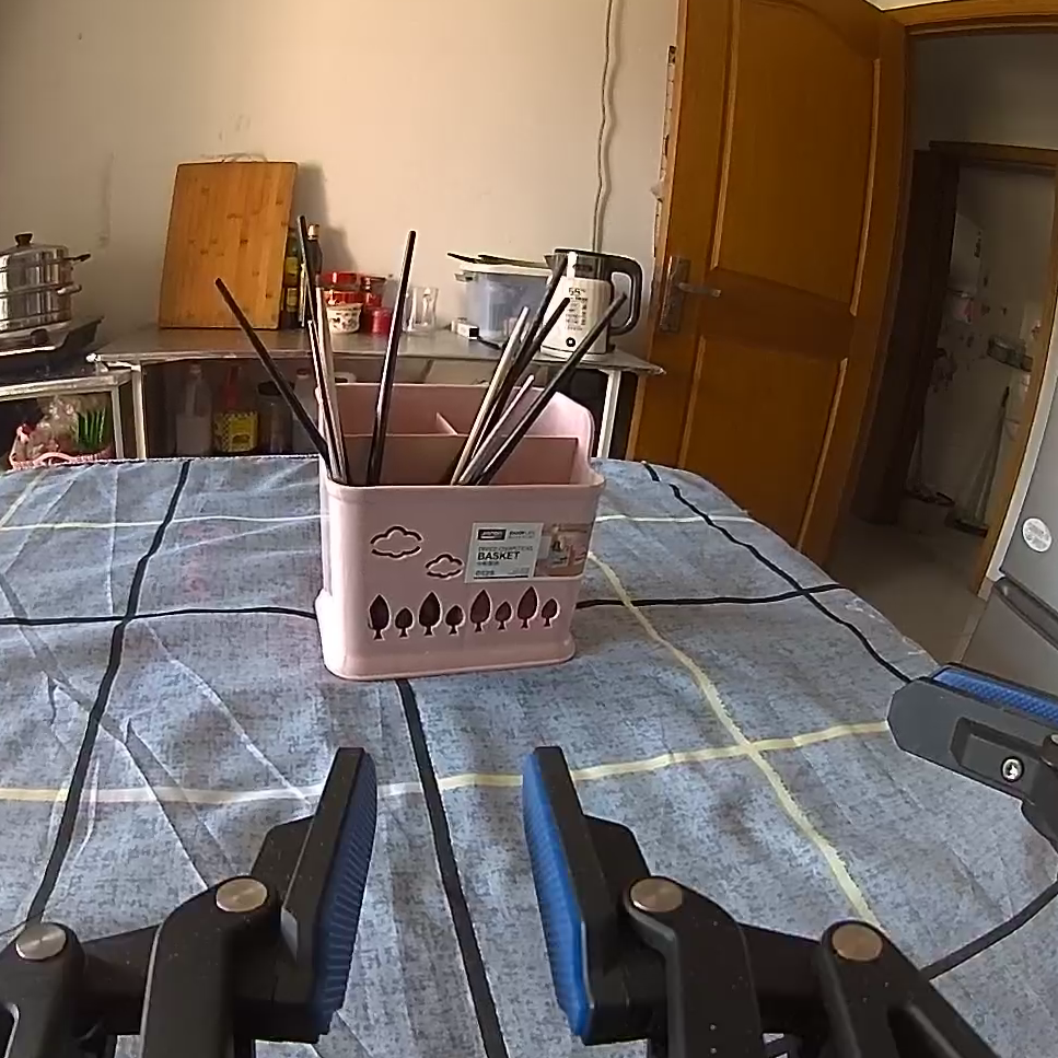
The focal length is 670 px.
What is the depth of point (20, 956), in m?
0.060
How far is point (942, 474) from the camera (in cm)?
295.3
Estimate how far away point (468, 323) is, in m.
1.591
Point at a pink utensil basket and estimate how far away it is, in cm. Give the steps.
Pixel: (441, 574)
Edge pixels: (321, 529), (589, 539)
Span in pixels = sqrt((589 - 321)^2 + (539 - 529)^2) = 268 px
Real span ≈ 14.3 cm
Depth = focal length * real span / span in pixels = 670 * 14.3 / 268 = 35.8 cm
